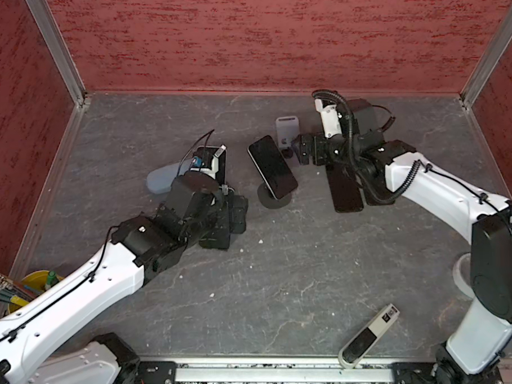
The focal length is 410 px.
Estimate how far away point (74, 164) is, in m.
1.08
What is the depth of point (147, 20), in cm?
106.1
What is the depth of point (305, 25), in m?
1.07
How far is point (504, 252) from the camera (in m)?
0.48
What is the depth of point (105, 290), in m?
0.49
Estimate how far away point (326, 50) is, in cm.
113.7
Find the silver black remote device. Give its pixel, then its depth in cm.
(352, 355), 74.1 cm
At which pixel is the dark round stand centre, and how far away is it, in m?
(267, 199), 0.971 m
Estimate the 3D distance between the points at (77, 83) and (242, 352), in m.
0.88
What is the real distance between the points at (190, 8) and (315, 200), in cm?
57.4
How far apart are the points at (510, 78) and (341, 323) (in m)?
0.78
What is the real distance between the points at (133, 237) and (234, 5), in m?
0.67
